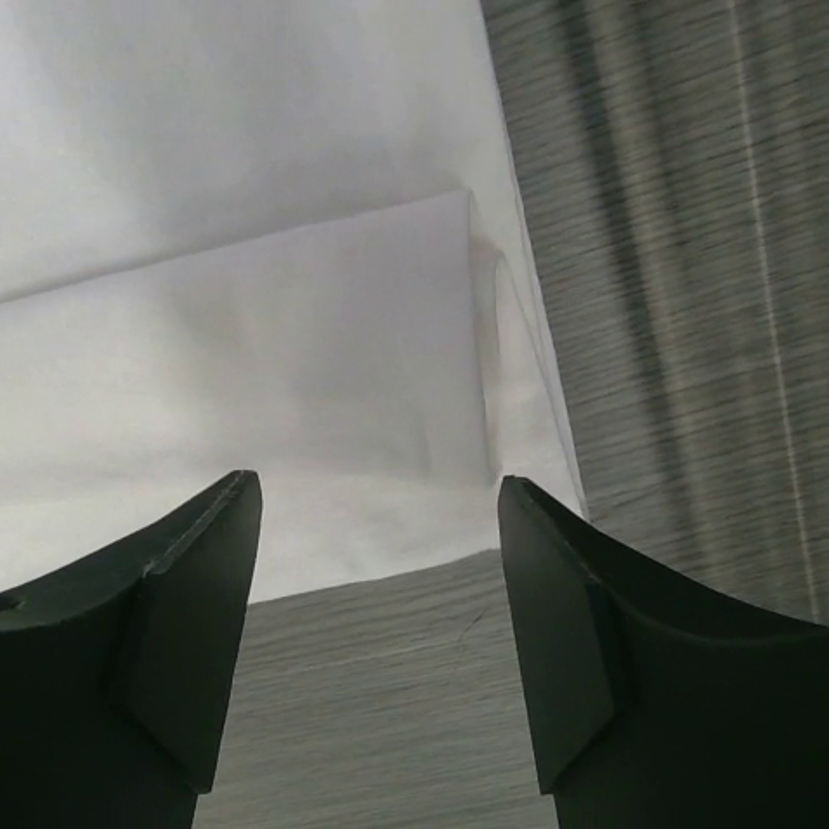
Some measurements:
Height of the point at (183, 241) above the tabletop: 0 mm
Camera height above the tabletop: 163 mm
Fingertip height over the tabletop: 36 mm
